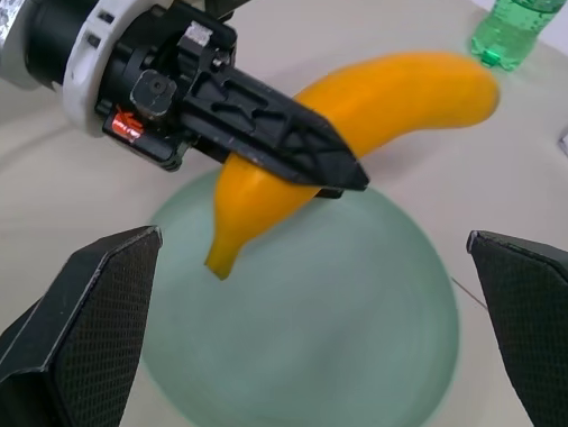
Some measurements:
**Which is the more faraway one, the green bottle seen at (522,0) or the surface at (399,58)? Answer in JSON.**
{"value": "green bottle seen at (522,0)"}

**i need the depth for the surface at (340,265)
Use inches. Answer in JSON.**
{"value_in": 11.4}

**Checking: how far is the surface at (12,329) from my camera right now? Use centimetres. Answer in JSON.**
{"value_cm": 6.1}

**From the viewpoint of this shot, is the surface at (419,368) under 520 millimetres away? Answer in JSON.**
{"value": true}

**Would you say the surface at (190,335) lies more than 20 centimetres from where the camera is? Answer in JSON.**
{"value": true}

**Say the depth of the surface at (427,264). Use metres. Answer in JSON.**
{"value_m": 0.295}

